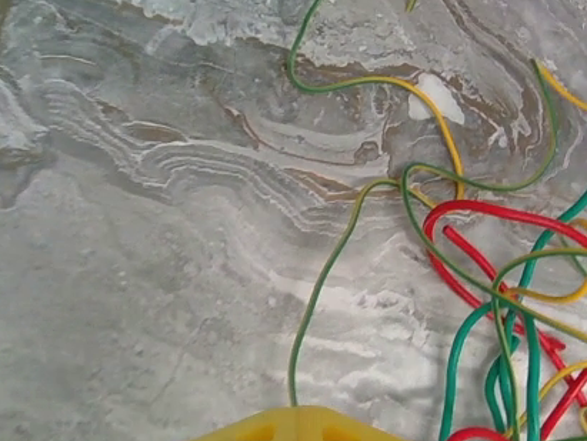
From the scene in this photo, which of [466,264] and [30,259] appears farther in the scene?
[466,264]

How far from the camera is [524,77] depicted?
206mm

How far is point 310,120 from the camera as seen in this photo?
6.80 inches

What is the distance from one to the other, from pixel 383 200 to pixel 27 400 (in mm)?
112

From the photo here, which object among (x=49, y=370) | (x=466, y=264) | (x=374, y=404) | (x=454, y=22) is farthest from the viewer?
(x=454, y=22)

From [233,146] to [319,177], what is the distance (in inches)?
1.07

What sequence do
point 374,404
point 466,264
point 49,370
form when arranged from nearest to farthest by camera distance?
point 49,370 < point 374,404 < point 466,264

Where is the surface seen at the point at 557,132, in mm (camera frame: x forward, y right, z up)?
(205, 96, 32)

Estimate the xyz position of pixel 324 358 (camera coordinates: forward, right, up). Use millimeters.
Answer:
(156, 9, -39)

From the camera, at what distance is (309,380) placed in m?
0.15

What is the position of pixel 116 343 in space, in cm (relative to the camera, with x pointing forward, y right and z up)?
(14.0, -4.4, -3.1)

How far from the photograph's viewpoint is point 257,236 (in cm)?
15.8

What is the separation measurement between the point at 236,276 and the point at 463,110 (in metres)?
0.10

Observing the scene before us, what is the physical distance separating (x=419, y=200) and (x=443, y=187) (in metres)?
0.01

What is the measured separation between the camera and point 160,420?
0.455ft

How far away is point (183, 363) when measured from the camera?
14.4cm

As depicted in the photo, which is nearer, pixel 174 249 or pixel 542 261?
pixel 174 249

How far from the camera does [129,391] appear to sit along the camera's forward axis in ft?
0.45

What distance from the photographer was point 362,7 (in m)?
0.19

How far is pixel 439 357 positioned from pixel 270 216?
66 millimetres

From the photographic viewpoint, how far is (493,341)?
175mm

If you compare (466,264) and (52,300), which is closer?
(52,300)

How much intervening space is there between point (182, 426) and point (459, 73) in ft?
0.48
